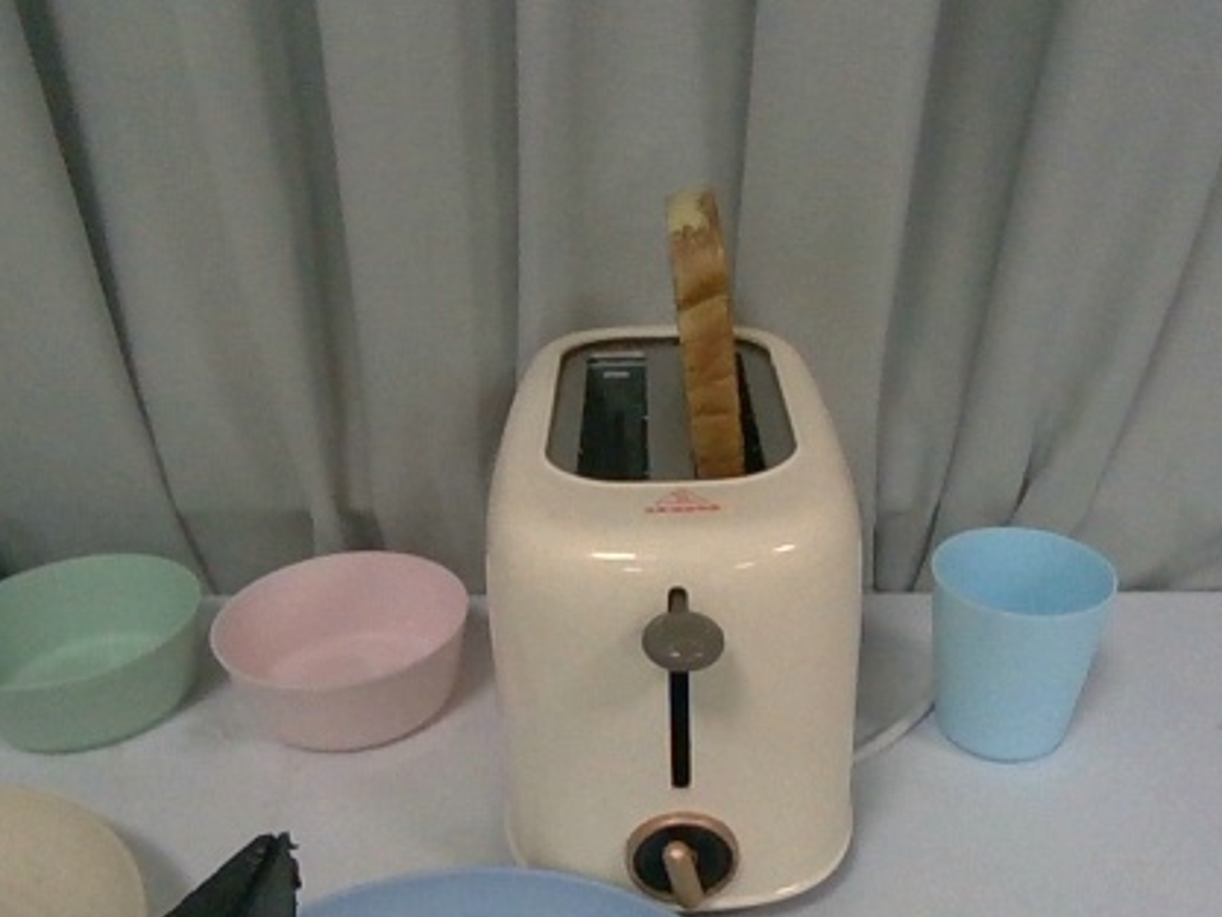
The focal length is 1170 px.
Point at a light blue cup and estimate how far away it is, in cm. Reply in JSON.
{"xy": [1030, 681], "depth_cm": 48.3}
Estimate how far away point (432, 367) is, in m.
0.540
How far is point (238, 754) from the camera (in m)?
0.525
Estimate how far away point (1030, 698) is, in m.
0.488
